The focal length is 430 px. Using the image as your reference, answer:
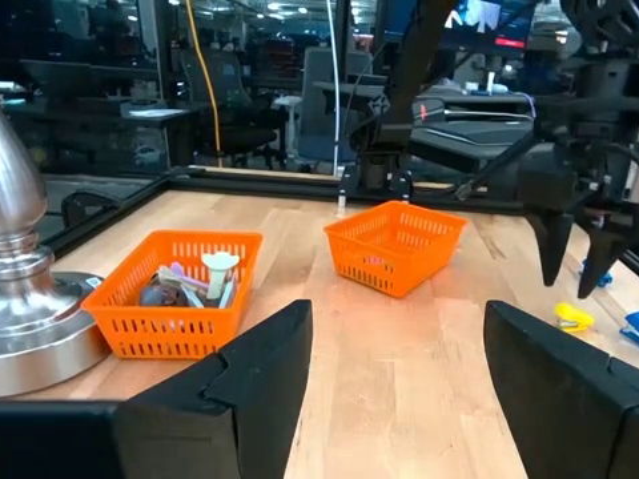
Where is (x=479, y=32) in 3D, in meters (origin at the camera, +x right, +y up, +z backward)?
(0.510, 0.658, -1.328)

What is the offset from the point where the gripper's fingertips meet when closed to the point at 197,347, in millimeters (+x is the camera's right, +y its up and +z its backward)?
(-116, -67, -244)

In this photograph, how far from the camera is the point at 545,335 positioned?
8.0 cm

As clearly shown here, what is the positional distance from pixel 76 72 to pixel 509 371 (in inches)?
107.58

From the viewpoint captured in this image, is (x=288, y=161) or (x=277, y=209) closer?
(x=277, y=209)

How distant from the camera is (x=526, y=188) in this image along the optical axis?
35.5 centimetres

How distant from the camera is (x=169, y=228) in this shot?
63.2cm

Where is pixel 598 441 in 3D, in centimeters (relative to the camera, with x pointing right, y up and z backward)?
(4.1, -3.0, -5.9)

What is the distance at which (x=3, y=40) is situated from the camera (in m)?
2.946

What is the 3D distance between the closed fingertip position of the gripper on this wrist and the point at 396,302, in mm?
359

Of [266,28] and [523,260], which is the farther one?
[266,28]

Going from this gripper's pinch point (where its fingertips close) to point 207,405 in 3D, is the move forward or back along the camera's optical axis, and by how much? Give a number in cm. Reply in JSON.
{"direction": "back", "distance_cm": 4.9}

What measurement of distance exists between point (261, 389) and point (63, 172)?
3213mm

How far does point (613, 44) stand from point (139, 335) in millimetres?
445

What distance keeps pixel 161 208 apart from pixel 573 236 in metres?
0.665

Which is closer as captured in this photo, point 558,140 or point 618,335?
point 558,140

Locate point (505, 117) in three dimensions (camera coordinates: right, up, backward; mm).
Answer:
(554, 364, -1242)

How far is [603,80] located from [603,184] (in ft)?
0.274

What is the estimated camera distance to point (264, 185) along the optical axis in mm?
805

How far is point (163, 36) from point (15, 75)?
97.1 cm

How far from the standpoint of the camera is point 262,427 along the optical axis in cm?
7.1

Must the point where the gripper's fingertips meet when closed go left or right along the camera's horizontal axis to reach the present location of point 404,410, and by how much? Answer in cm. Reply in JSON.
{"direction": "right", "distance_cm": 4.4}

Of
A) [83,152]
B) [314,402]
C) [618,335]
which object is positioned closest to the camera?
[314,402]

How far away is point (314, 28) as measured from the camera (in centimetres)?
317.3

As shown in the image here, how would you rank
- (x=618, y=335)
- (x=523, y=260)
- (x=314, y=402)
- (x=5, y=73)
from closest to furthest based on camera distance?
(x=314, y=402), (x=618, y=335), (x=523, y=260), (x=5, y=73)

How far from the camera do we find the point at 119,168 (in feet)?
9.357

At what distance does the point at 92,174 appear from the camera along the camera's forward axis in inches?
112.95
